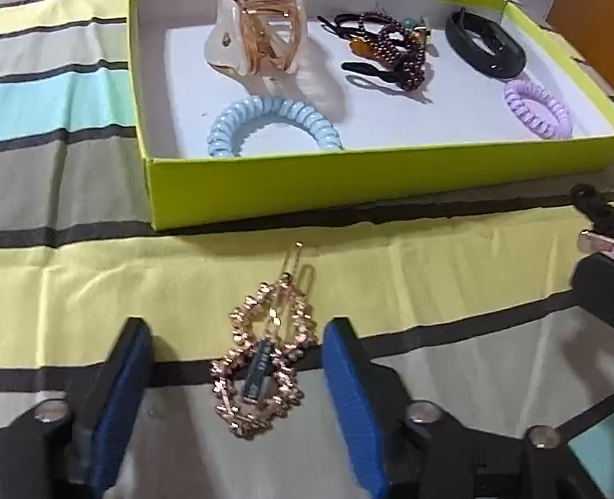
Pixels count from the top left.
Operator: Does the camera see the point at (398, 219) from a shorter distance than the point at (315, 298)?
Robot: No
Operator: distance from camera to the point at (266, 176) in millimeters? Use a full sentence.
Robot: From where the picture was taken, the point at (266, 176) is about 131 mm away.
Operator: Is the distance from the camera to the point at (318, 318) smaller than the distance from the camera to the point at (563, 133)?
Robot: Yes
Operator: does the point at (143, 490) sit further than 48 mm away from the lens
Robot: Yes
